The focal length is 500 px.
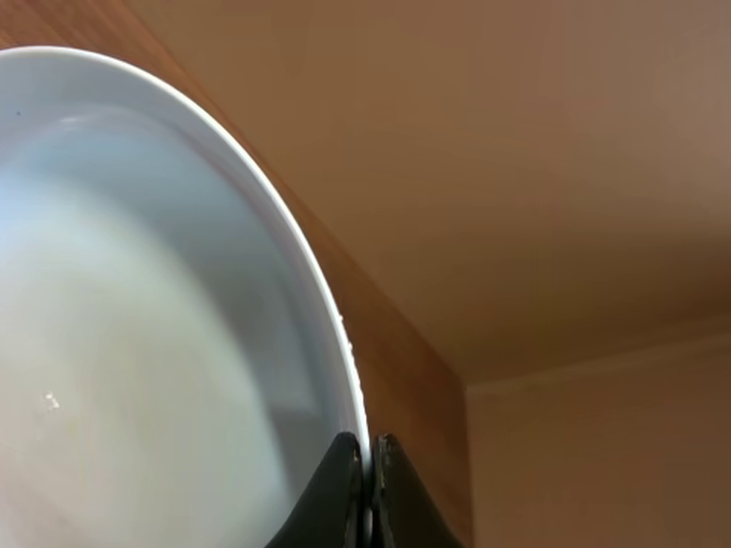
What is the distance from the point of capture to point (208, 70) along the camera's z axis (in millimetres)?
484

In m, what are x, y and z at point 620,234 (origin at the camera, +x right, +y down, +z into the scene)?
(0.321, -0.050, 0.621)

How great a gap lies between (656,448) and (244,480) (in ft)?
2.495

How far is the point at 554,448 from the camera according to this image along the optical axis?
0.782 metres

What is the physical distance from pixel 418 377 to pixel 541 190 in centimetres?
33.8

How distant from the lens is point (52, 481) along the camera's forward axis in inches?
5.33

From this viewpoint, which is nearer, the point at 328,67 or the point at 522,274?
the point at 328,67

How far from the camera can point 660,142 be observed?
51.4 cm

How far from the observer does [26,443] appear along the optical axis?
137 mm

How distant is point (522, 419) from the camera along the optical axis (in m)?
0.836

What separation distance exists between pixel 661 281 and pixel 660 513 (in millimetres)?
314

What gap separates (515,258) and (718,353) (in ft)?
1.189

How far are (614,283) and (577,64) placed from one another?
13.77 inches

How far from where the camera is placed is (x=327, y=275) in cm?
60.6

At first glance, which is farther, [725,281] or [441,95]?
[725,281]

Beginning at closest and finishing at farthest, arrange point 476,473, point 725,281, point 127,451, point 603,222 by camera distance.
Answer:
1. point 127,451
2. point 603,222
3. point 725,281
4. point 476,473

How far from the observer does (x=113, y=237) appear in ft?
0.440

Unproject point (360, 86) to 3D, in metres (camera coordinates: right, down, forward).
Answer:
(-0.004, -0.184, 0.486)

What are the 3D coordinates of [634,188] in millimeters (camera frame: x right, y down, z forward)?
(308, -98, 564)

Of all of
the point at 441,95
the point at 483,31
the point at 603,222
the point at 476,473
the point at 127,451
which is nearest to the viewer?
the point at 127,451

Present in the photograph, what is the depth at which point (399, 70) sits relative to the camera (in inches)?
18.53

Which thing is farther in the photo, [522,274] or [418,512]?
[522,274]

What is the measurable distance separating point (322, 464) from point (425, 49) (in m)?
0.448
